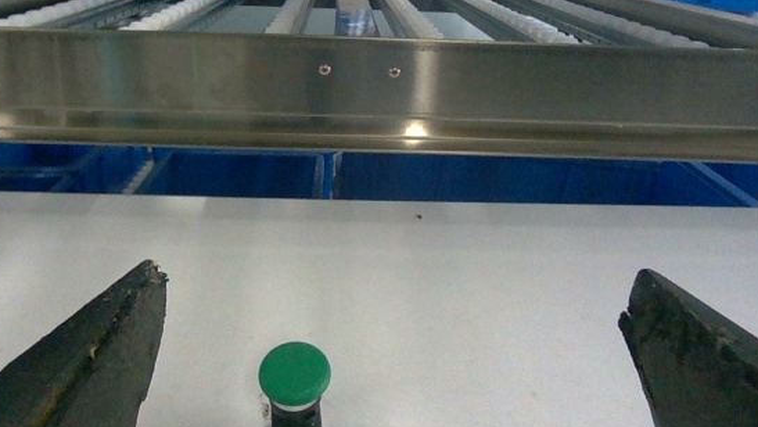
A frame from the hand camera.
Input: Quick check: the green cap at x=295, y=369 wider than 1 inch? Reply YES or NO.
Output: YES
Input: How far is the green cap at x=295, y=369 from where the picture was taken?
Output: 11.4 inches
